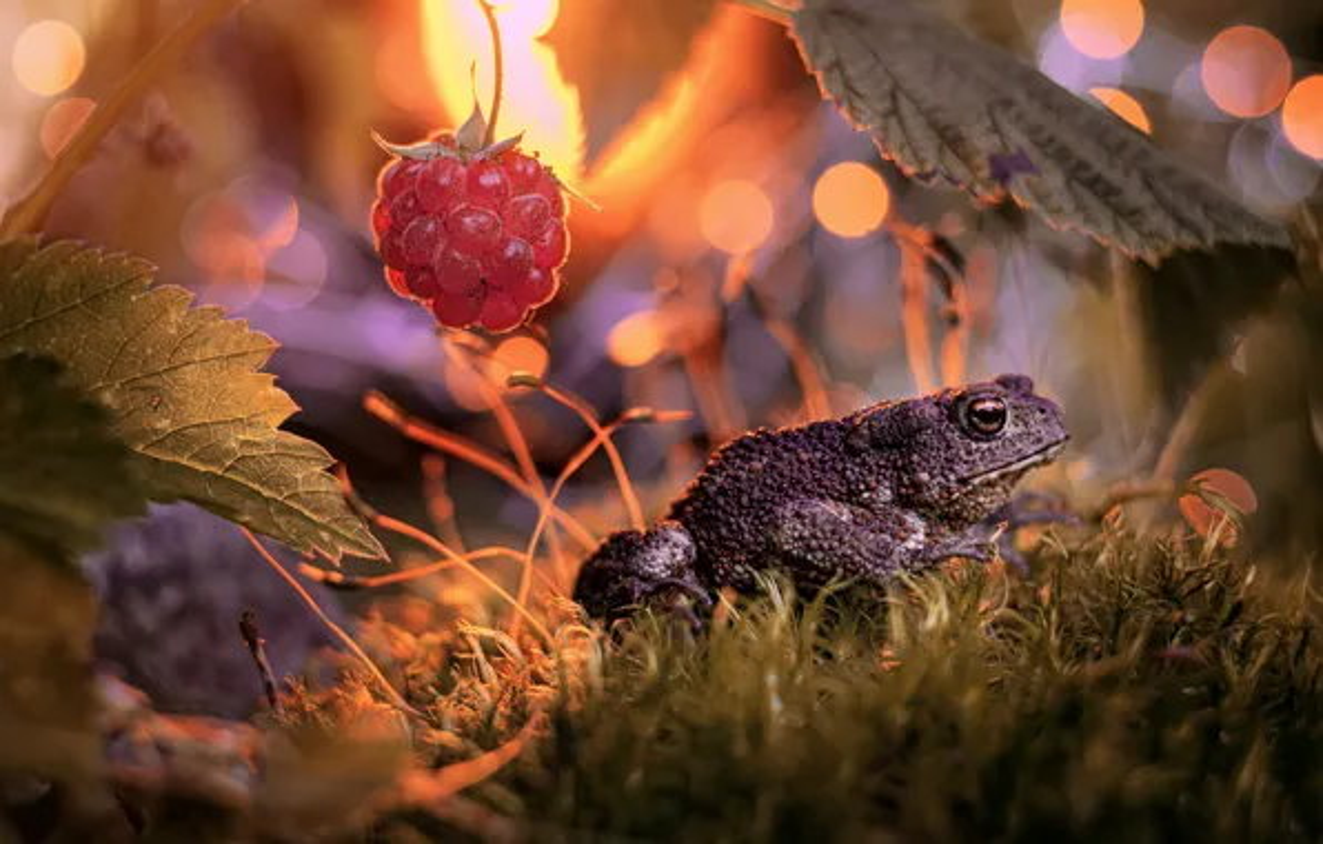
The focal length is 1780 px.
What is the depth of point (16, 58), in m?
0.281
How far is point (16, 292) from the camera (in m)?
0.153
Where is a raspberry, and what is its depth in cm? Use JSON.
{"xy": [471, 229], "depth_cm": 17.0}
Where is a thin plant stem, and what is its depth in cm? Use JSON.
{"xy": [409, 571], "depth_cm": 19.6}
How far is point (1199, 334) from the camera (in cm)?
20.8
